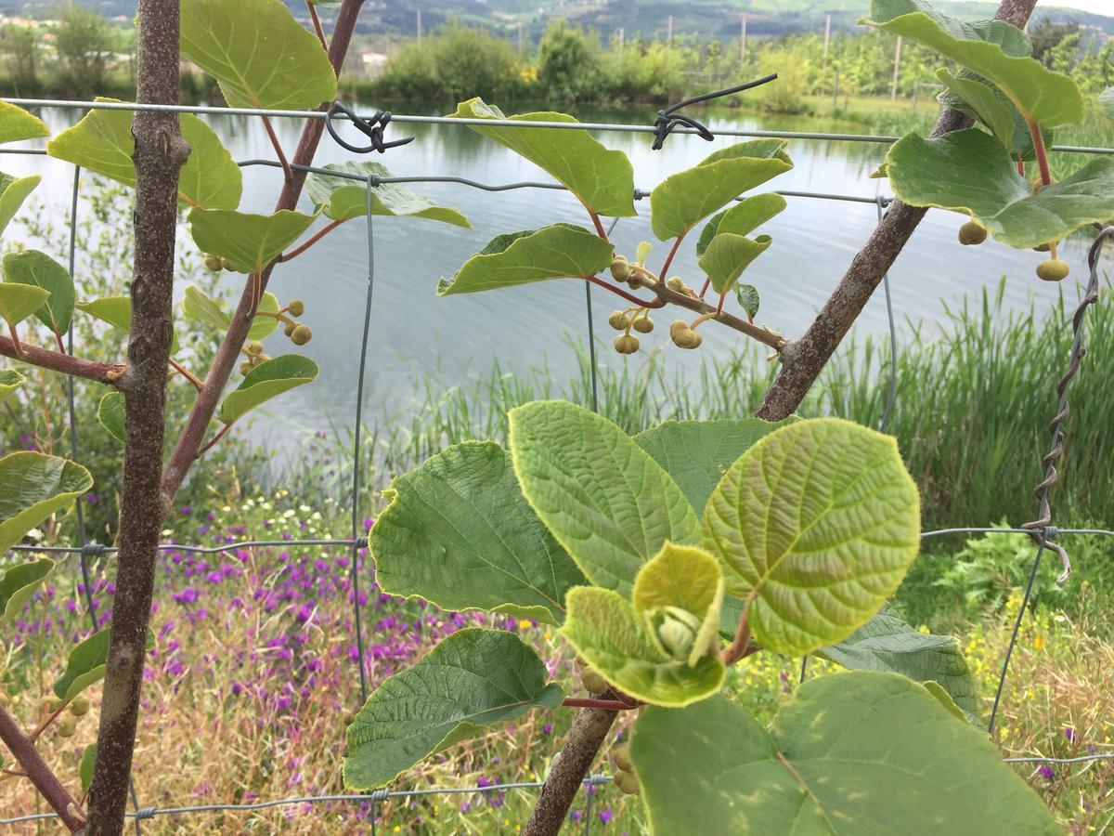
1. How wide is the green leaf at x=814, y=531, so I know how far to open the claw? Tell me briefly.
About 10.0cm, judging by the image.
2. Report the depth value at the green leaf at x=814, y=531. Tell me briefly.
It's roughly 49.5cm from the lens.
